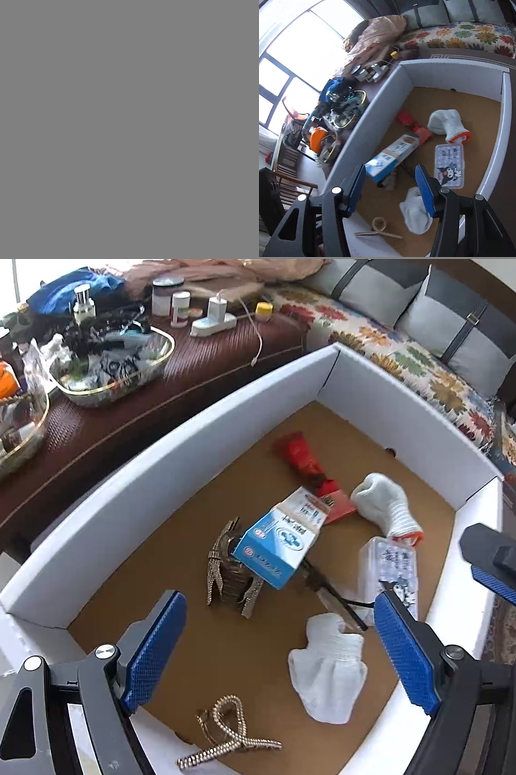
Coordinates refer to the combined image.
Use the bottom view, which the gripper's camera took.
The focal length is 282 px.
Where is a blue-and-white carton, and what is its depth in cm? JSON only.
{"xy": [275, 540], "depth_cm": 19.3}
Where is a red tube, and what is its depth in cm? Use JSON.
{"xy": [305, 462], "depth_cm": 31.8}
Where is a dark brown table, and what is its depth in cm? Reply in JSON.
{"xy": [110, 430], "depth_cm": 40.6}
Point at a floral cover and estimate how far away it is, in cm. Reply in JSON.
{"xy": [412, 370], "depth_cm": 78.3}
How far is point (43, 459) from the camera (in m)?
0.330
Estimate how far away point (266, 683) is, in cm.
22.2
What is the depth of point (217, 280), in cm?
66.2
